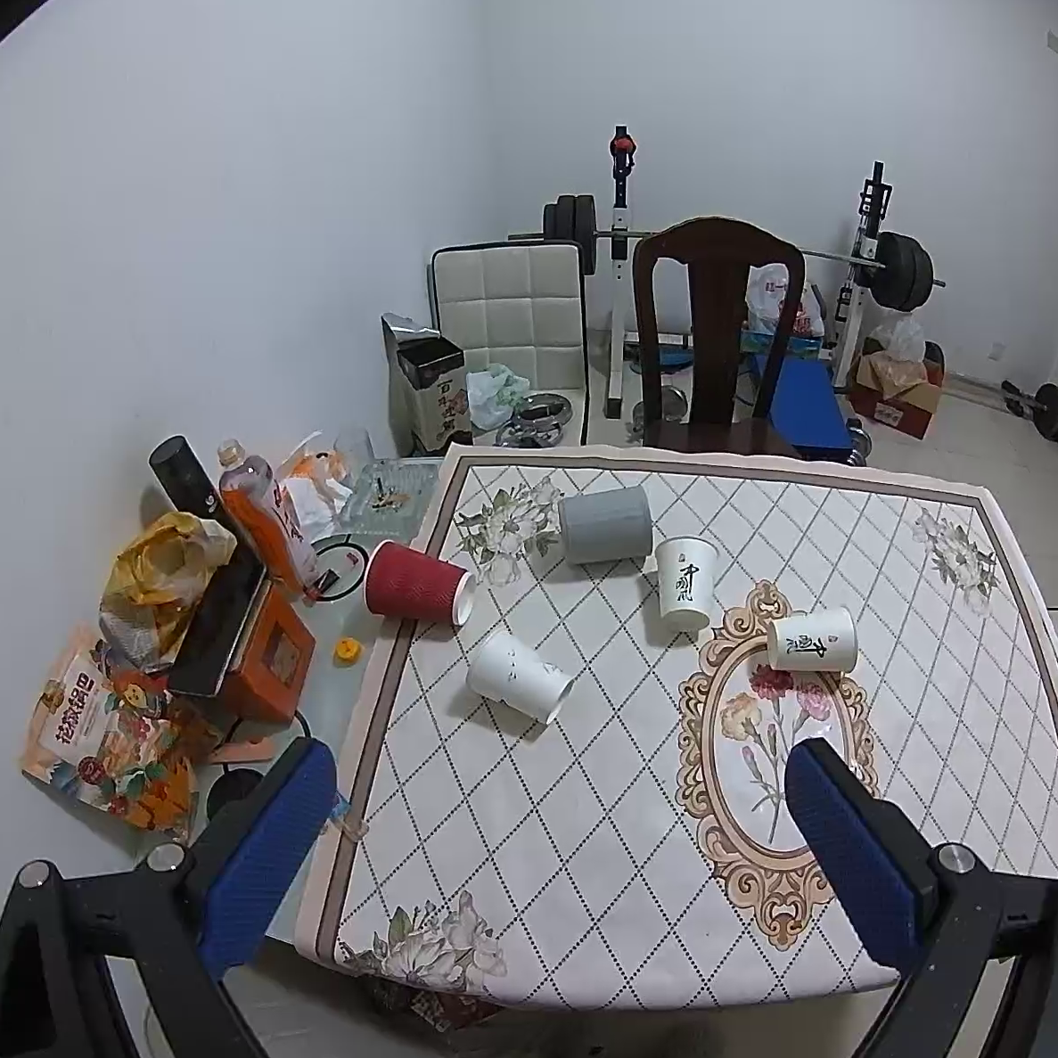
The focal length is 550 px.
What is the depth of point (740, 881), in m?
0.426
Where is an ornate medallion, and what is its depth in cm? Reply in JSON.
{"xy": [742, 710], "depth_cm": 53.6}
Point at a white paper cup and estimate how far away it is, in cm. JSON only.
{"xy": [505, 670], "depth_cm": 51.7}
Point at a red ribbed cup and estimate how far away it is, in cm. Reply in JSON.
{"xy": [406, 582], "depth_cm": 58.4}
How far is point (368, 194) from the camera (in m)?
0.896
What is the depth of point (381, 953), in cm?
39.8
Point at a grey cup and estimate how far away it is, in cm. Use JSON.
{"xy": [604, 526], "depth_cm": 61.9}
